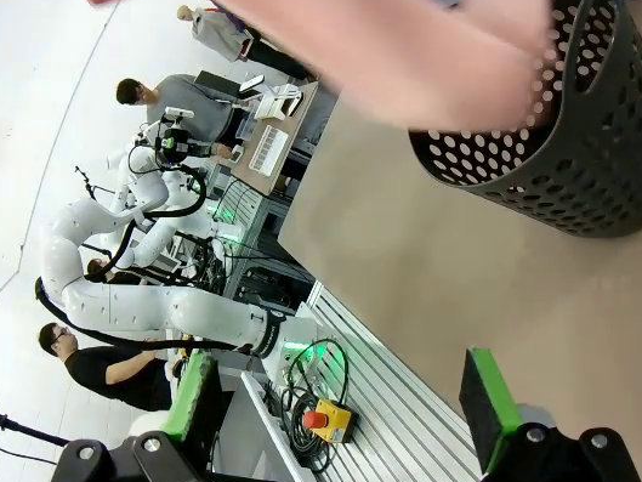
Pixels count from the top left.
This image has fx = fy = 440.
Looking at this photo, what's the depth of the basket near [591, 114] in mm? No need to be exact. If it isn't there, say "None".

about 245 millimetres

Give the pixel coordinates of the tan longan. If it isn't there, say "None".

None

